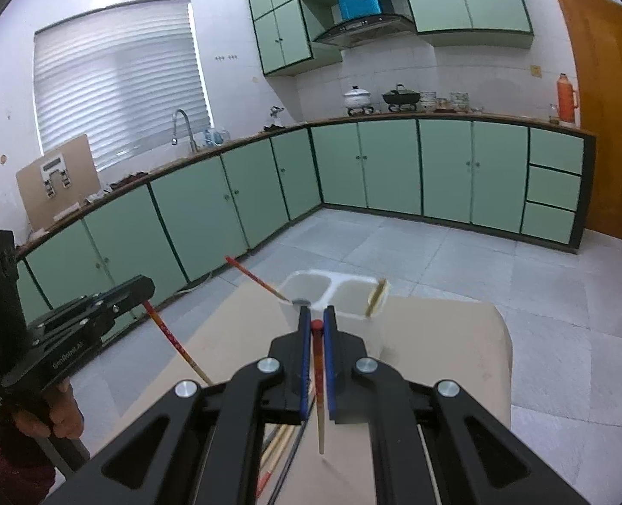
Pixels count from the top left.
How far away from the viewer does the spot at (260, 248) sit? Approximately 1.92 metres
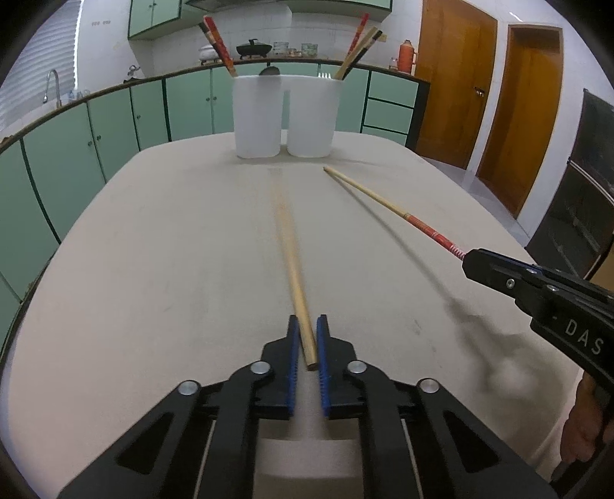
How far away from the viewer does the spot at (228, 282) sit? Approximately 0.15 metres
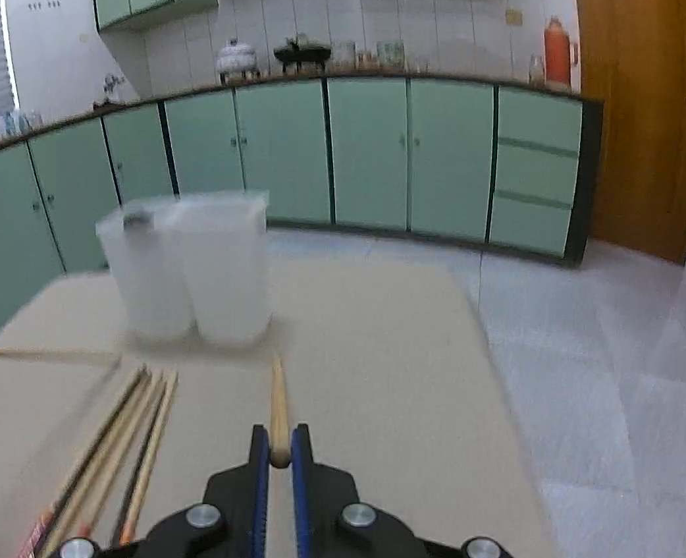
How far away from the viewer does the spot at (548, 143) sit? Approximately 1.45 metres
